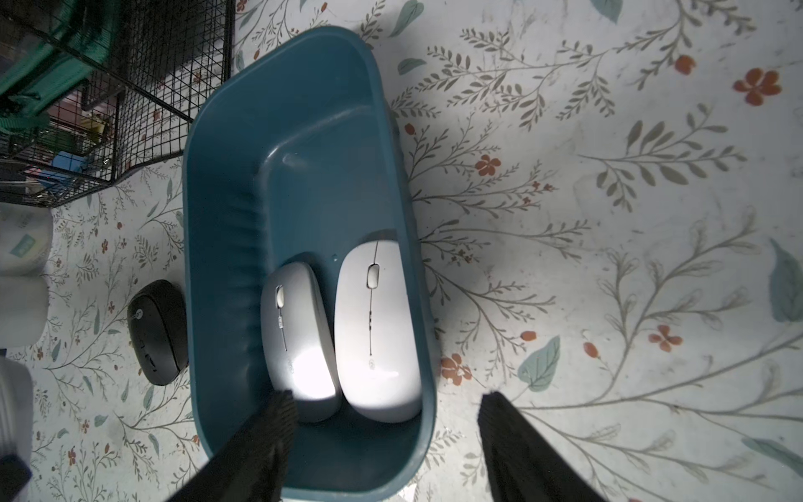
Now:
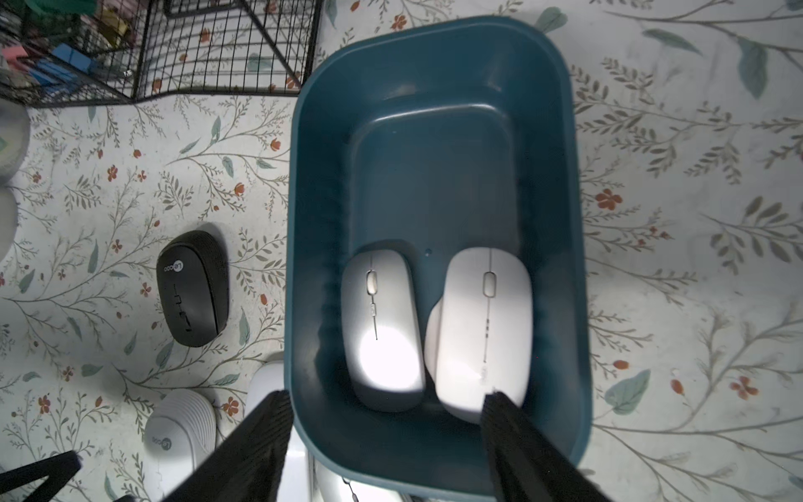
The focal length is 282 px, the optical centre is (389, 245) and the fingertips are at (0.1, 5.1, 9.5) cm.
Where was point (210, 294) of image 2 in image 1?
[167, 335]
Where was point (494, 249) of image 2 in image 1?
[381, 241]
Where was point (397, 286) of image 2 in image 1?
[303, 295]
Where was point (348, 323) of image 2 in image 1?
[266, 339]
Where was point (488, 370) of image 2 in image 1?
[375, 363]
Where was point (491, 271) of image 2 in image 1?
[375, 263]
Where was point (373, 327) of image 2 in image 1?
[282, 339]
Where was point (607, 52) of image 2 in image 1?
[463, 24]
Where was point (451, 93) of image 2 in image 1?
[328, 106]
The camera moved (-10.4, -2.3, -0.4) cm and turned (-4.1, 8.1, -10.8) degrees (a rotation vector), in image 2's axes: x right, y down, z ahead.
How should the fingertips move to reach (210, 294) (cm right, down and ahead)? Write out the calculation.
Same point in image 1: (167, 335)
Lens distortion: small
Without the rotation = (167, 335) rotated by (4.1, -8.1, 10.8) degrees = (85, 272)
Parallax in x = 85 − 210 = -125 px
Pixels from centre = 85 − 389 = -304 px
Depth = (focal length × move right − pixels from centre × move ahead) ÷ parallax = (282 × (-10.4) − (-304) × (-0.4)) ÷ (-125) = (-2932.8 − 121.6) ÷ (-125) = -3054.4 ÷ (-125) = 24.4 cm
Right of the camera ≈ -15.4 cm
Down from the camera ≈ 4.0 cm
From the fingertips = (right, down, depth) − fingertips = (-15.4, 4.0, 24.4) − (0.1, 5.1, 9.5) = (-15.5, -1.1, 14.9) cm
Between the fingers? no
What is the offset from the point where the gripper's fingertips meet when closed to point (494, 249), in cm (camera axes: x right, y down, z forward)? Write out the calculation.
Same point in image 1: (381, 241)
Lens distortion: small
Without the rotation = (381, 241) rotated by (4.1, -8.1, 10.8) degrees = (344, 215)
Parallax in x = 344 − 494 = -150 px
Pixels from centre = 344 − 389 = -45 px
Depth = (focal length × move right − pixels from centre × move ahead) ÷ parallax = (282 × (-10.4) − (-45) × (-0.4)) ÷ (-150) = (-2932.8 − 18) ÷ (-150) = -2950.8 ÷ (-150) = 19.7 cm
Right of the camera = (x − centre x) × depth ÷ focal length = (494 − 389) × 19.7 ÷ 282 = 7.3 cm
Down from the camera = (y − centre y) × depth ÷ focal length = (249 − 245) × 19.7 ÷ 282 = 0.3 cm
From the fingertips = (right, down, depth) − fingertips = (7.3, 0.3, 19.7) − (0.1, 5.1, 9.5) = (7.2, -4.8, 10.2) cm
Between the fingers? no
